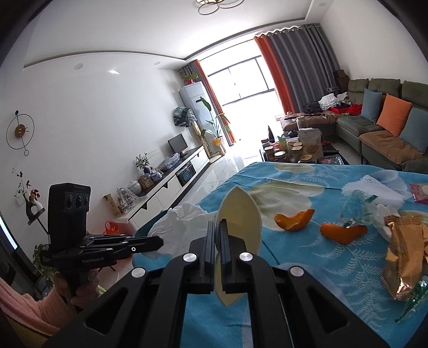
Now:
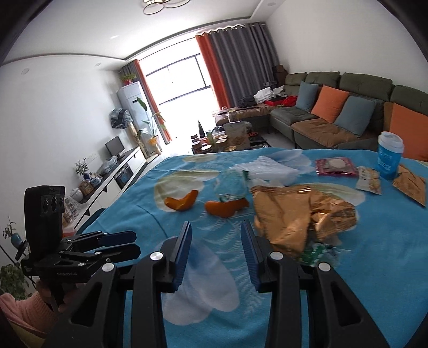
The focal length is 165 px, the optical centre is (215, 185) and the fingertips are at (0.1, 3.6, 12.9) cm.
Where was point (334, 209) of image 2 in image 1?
out of view
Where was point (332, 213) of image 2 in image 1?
out of view
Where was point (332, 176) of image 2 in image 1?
[424, 204]
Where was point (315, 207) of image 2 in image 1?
[425, 239]
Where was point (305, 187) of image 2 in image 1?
[417, 218]
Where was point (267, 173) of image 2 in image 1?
[385, 198]
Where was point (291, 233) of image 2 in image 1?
[413, 266]
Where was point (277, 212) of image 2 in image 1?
[404, 244]
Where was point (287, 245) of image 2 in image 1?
[410, 277]
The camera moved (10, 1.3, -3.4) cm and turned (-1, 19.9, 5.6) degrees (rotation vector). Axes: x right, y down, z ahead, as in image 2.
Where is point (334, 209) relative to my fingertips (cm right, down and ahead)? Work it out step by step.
Match in image 1: out of view, so can't triangulate
Depth ≈ 15.0 cm
Right of the camera ≈ 13.5 cm
Down from the camera ≈ 2.7 cm
From the fingertips = (right, down, depth) − fingertips = (13.5, 2.7, 15.0) − (0.1, 3.6, 12.9) = (13.4, -0.9, 2.1) cm
Would the fingertips close on that exact spot? no
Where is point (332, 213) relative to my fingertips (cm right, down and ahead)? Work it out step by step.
Match in image 1: out of view, so can't triangulate
Depth ≈ 14.5 cm
Right of the camera ≈ 12.8 cm
Down from the camera ≈ 3.0 cm
From the fingertips = (right, down, depth) − fingertips = (12.8, 3.0, 14.5) − (0.1, 3.6, 12.9) = (12.7, -0.6, 1.6) cm
Would the fingertips close on that exact spot? no
